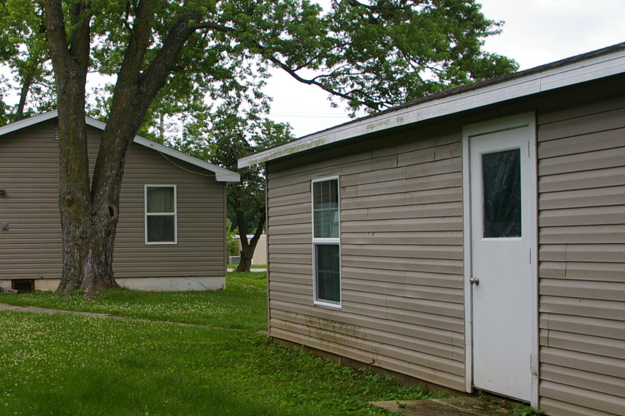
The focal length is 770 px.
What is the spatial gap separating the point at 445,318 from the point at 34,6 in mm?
16653

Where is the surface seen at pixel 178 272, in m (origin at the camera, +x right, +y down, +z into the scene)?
(-3.73, 1.78, 21.13)

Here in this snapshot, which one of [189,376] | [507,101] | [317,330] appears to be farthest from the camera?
[317,330]

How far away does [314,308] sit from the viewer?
10.0 metres

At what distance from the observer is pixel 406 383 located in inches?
315

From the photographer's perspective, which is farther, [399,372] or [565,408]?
[399,372]

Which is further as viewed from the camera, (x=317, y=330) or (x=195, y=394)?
(x=317, y=330)

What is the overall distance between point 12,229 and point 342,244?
513 inches

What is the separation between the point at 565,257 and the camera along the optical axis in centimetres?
598

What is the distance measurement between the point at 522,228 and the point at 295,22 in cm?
1121

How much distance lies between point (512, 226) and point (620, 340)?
1.42m

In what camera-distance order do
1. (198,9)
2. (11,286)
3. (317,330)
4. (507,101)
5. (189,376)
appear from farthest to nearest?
(11,286), (198,9), (317,330), (189,376), (507,101)

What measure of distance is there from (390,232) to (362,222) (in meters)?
0.62

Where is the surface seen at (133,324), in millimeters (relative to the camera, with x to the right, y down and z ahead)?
(-2933, 1907, 12404)

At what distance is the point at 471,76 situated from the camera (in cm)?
1687

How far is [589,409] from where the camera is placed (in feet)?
18.6

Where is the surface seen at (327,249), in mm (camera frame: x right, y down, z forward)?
(182, 531, 9776)

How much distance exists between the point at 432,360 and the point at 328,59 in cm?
1104

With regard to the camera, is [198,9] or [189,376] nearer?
[189,376]

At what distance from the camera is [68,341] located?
10.1 m

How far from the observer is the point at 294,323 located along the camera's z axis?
34.6 ft

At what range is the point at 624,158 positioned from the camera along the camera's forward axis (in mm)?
5504

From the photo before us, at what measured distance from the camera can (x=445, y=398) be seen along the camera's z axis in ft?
23.2
